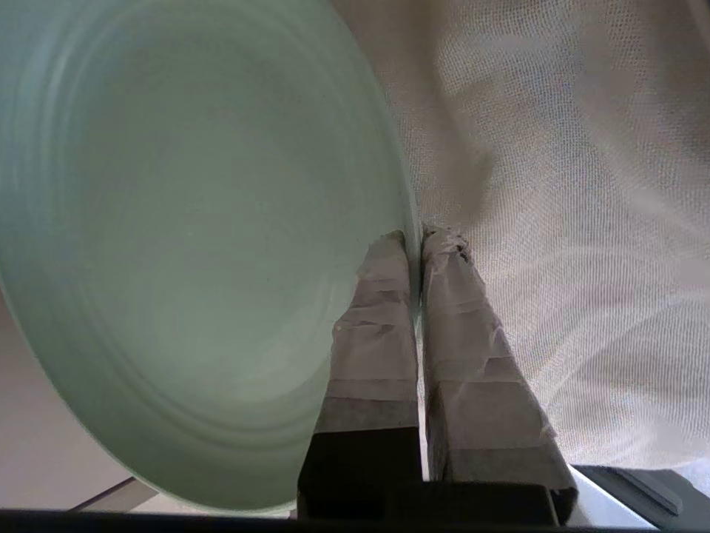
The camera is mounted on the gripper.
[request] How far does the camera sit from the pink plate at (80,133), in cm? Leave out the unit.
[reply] not in this picture
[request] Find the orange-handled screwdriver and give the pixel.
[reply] not visible
